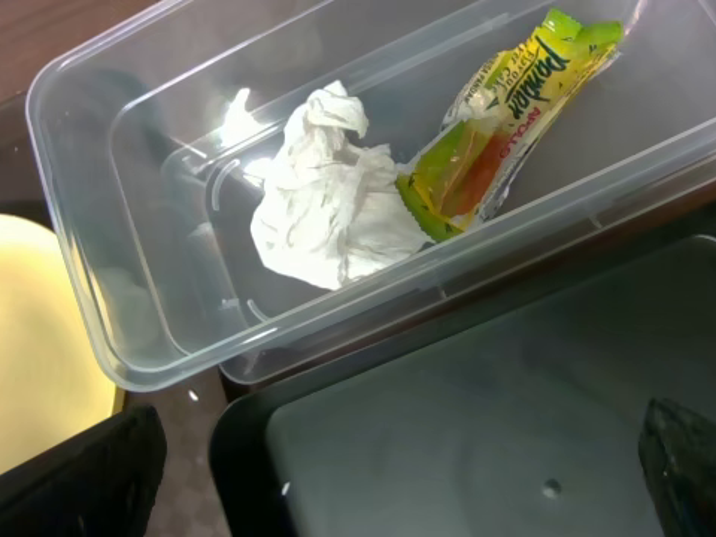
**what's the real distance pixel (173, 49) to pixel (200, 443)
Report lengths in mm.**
about 189 mm

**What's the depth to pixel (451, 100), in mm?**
about 260 mm

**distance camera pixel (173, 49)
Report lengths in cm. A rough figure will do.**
about 20 cm

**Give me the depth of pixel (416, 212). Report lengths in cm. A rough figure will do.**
about 22 cm

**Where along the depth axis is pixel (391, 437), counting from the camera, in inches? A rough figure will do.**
about 9 in

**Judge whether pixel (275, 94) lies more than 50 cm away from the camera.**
no

